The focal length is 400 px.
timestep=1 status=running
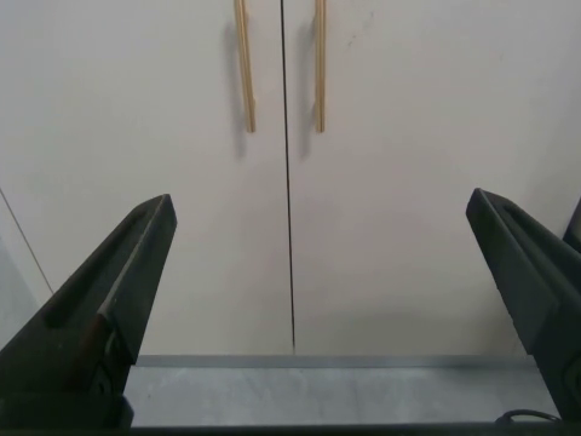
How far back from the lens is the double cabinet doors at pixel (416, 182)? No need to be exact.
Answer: 50 cm
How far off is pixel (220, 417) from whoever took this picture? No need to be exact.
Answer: 72 cm
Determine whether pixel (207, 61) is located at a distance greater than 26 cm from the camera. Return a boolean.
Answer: true
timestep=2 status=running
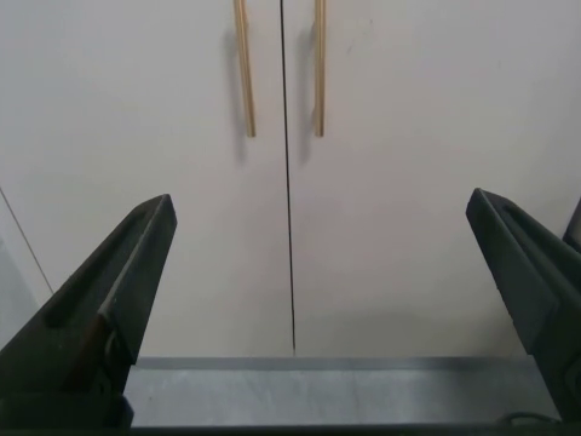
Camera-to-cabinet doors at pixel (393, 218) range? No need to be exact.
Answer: 53 cm
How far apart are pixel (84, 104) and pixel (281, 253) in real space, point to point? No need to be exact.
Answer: 31 cm
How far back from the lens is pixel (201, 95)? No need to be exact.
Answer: 44 cm
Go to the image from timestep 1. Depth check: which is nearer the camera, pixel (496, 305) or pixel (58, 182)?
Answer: pixel (58, 182)
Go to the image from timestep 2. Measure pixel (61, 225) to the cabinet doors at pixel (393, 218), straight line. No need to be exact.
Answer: 46 cm
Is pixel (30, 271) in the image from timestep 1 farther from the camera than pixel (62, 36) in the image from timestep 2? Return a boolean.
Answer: true
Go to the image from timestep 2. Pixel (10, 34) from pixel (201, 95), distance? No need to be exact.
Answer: 21 cm
